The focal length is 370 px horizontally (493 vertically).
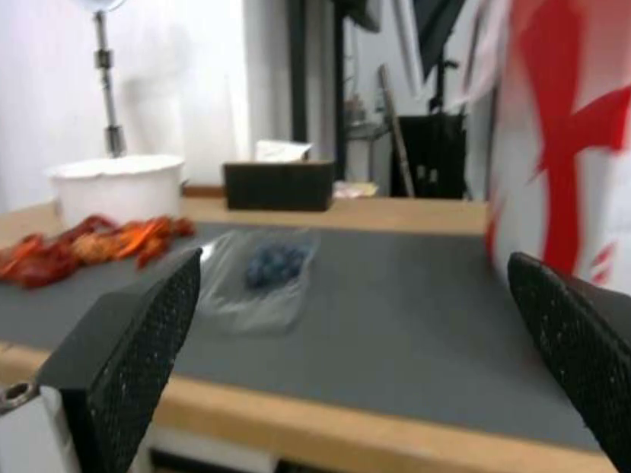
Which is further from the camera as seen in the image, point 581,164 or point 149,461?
point 149,461

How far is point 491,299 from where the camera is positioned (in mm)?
393

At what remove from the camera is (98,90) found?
1.032 m

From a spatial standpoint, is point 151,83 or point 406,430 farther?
point 151,83

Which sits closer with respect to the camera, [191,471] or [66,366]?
[66,366]

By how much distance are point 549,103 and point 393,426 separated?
22.0 centimetres

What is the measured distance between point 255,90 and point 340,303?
68.0cm

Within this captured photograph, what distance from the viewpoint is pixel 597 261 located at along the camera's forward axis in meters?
0.222

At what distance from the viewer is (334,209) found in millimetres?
787

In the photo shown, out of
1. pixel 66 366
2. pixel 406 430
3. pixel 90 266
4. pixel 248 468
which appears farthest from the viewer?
pixel 248 468

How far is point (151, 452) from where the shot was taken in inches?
50.92

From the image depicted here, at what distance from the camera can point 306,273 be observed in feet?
1.474

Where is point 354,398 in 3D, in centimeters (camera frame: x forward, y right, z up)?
(26.4, 2.8, -8.9)

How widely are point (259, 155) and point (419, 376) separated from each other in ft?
2.007

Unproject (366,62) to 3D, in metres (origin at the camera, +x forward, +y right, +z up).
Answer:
(2.717, 0.379, 0.959)

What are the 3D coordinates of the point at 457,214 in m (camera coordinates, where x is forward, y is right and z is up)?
(0.714, 0.278, 0.031)

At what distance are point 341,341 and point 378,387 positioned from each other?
0.216 feet

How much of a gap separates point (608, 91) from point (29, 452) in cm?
28.8

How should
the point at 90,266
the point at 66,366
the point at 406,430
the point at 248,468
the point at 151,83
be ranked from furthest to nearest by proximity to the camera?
the point at 248,468
the point at 151,83
the point at 90,266
the point at 406,430
the point at 66,366

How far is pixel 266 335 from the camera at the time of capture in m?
0.346

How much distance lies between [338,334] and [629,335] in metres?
0.273

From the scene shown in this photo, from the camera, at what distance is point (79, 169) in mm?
702

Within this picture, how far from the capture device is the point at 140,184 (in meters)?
0.609
